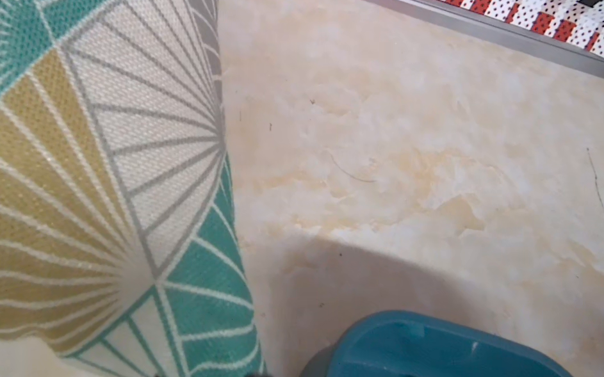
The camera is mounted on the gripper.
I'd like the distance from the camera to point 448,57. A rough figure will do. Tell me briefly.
The distance from the camera to point 448,57 is 47 cm.
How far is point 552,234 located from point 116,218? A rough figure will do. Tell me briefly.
The segment joining point 552,234 and point 116,218 has a length of 39 cm.
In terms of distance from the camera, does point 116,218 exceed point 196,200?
no
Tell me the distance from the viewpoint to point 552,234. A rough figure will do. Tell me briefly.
The camera is separated from point 552,234 by 42 cm.
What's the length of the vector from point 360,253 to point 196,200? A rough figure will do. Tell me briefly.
Measured point to point, point 360,253 and point 196,200 are 20 cm apart.
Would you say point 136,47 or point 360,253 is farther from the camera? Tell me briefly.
Given point 136,47 and point 360,253, the farther one from the lens is point 360,253.
